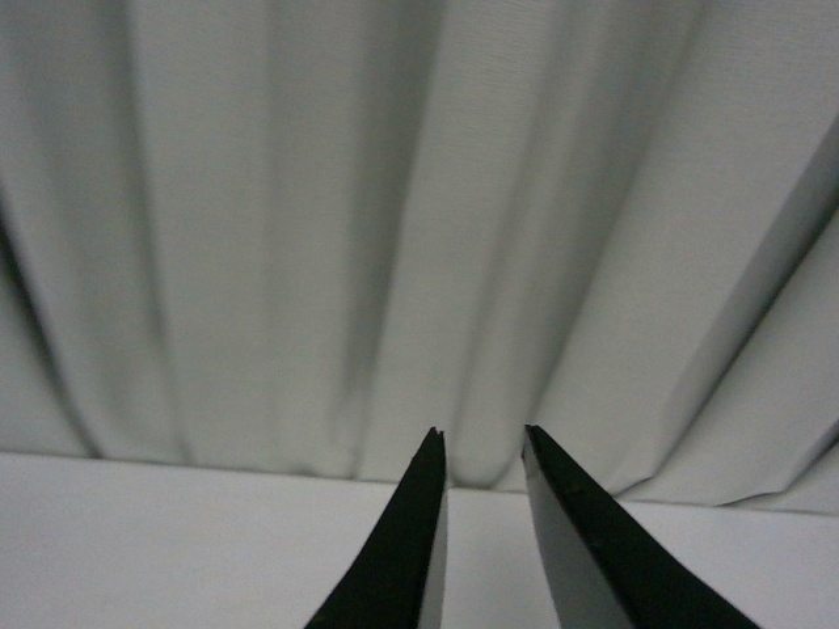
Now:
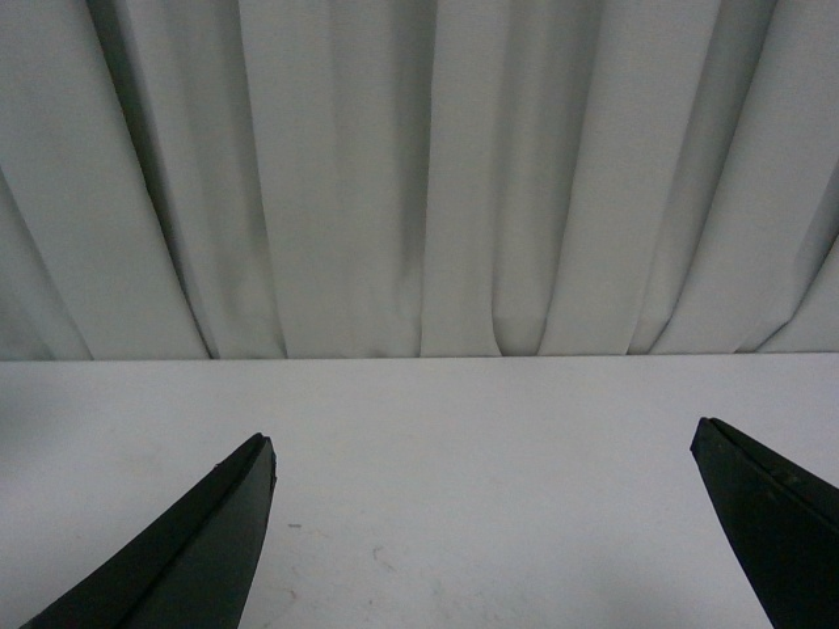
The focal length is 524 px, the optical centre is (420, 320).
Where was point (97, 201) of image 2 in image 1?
out of view
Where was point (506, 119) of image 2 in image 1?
[499, 254]
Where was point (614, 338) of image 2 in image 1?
hidden
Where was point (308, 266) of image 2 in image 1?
[220, 383]
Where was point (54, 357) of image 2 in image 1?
out of view
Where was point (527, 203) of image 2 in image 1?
[510, 346]
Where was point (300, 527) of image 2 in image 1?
out of view
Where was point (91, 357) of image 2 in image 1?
out of view
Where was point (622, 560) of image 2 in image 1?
out of view
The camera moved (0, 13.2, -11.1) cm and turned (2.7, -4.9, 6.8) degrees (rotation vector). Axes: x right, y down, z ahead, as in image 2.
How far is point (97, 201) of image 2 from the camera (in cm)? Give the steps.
In image 1: out of view, so can't triangulate
Depth by eye: about 46.1 cm
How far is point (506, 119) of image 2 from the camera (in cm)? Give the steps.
In image 1: (499, 254)
Lens distortion: small
Without the rotation = (499, 254) rotated by (-2.7, 4.9, -6.8) degrees = (538, 266)
Disparity in y = 266 - 119 = 147 px
Pixels from centre = 266 - 320 = -54 px
Depth = (focal length * move down - pixels from centre * move ahead) / disparity = (524 * 13.2 - (-54) * (-11.1)) / 147 = (6916.8 - 599.4) / 147 = 6317.4 / 147 = 43.0 cm
